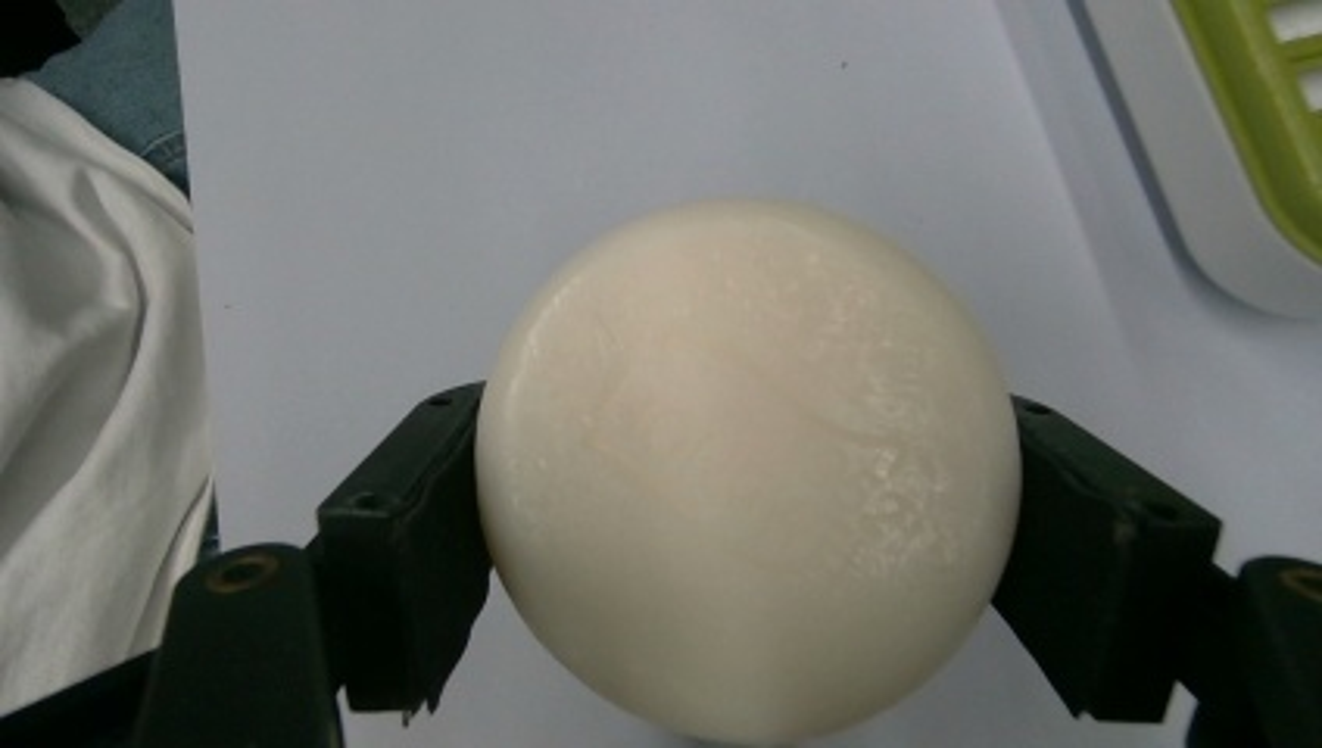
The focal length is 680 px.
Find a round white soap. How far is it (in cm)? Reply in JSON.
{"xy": [749, 444], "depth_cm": 7.0}
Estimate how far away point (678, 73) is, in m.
0.16
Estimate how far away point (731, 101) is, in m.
0.16
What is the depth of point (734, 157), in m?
0.16
